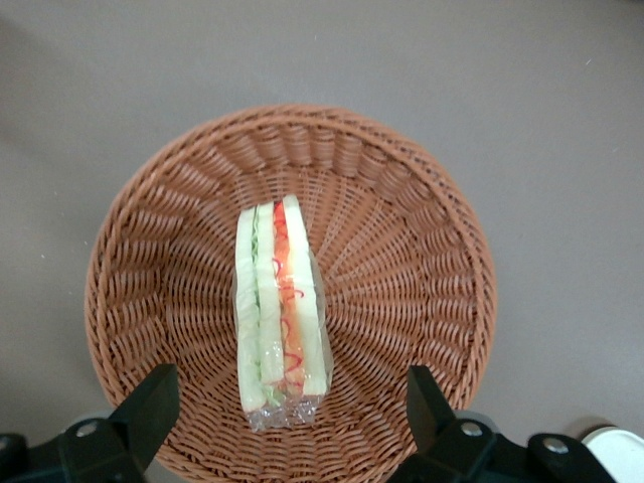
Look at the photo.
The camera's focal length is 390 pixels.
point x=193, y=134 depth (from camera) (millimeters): 263
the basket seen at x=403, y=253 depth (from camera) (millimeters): 320
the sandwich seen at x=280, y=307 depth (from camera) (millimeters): 219
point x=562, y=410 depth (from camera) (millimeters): 356
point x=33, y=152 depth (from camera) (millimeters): 308
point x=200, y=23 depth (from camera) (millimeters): 309
